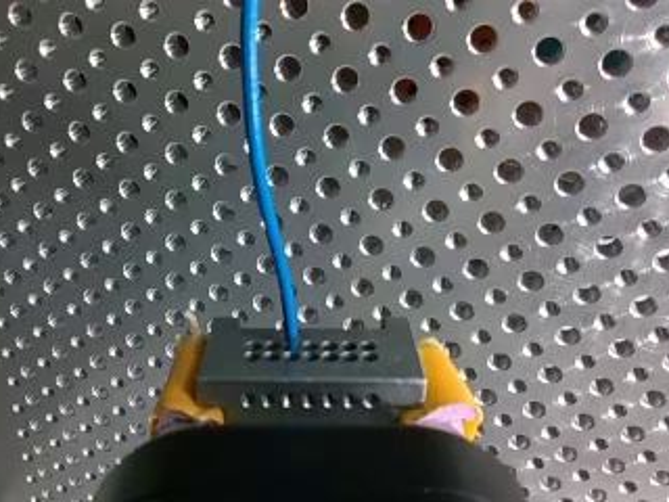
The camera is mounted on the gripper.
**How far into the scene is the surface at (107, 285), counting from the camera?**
About 28.1 cm

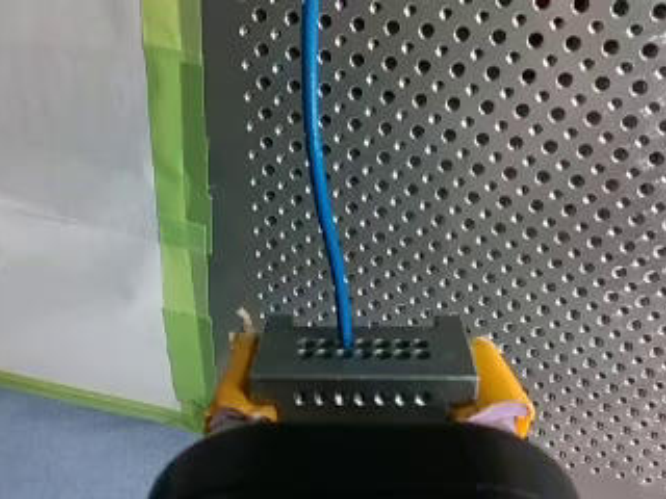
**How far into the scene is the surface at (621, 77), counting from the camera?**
About 34.6 cm

